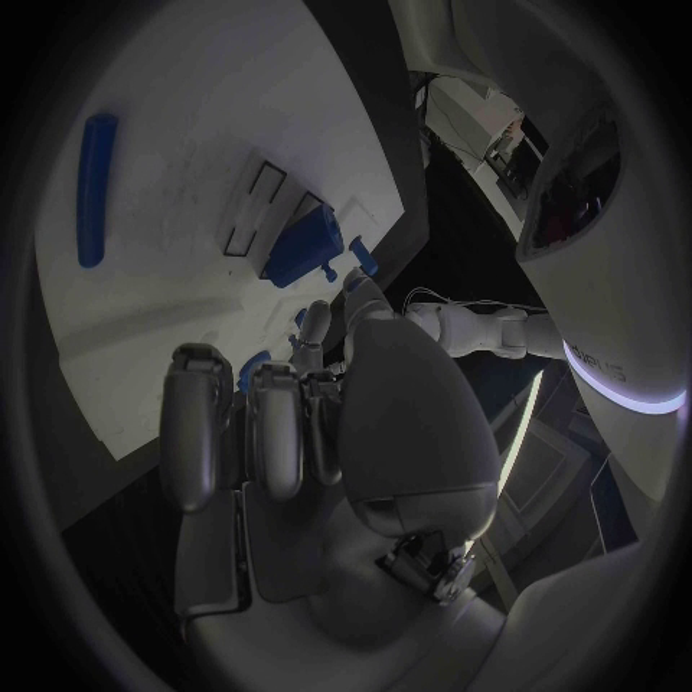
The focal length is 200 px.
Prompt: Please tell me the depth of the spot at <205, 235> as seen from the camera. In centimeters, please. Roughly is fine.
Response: 10

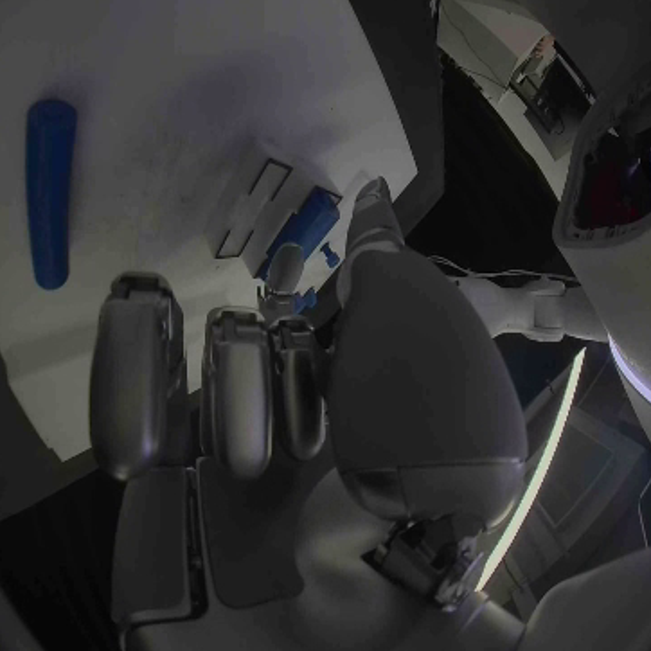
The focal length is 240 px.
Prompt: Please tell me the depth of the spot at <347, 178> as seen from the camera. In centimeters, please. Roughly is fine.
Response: 18

